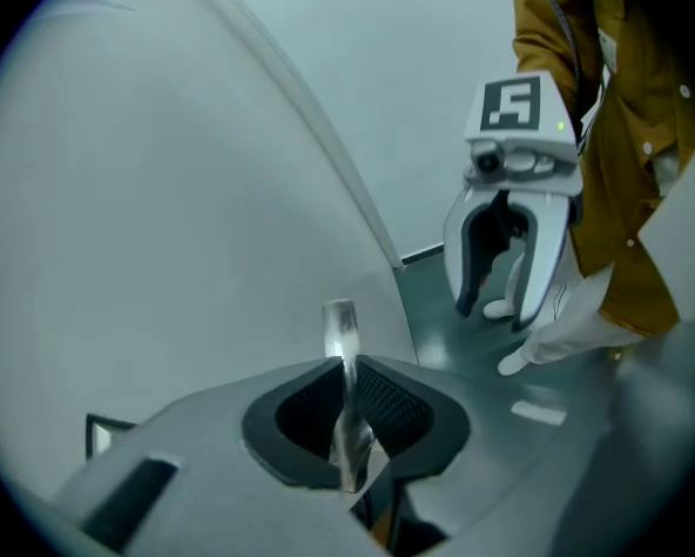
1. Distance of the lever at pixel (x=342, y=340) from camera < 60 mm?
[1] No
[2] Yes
1
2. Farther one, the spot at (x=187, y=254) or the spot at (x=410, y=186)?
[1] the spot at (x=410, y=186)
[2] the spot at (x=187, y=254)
1
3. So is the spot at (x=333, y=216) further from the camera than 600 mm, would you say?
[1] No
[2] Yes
1
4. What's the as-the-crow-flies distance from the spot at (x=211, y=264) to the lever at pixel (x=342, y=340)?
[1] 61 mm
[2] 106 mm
2
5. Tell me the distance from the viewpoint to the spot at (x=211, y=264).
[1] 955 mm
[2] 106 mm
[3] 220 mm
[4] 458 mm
2
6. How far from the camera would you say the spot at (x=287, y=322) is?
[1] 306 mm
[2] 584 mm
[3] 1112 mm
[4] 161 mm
4
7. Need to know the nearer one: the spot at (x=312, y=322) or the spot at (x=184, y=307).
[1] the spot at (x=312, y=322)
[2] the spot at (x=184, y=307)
2
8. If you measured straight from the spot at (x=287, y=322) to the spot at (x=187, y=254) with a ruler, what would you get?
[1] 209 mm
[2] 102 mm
2
